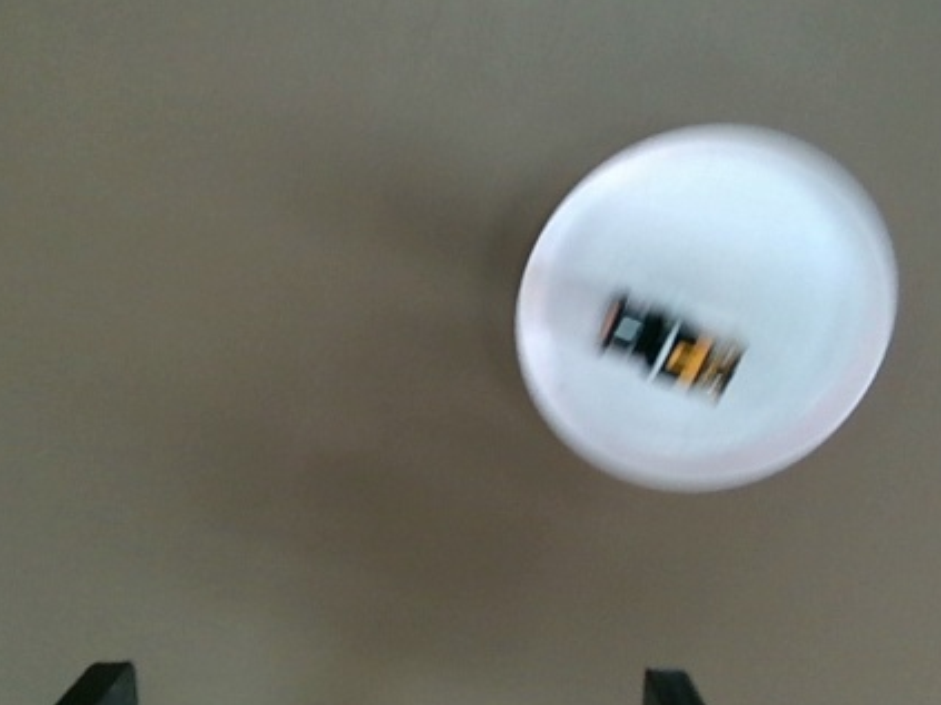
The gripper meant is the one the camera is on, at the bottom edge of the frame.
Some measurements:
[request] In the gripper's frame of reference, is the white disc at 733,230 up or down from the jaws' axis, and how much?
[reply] Up 4.0 inches.
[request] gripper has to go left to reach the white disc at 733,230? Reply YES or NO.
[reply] NO.
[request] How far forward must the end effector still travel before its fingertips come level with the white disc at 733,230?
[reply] 10.9 inches.
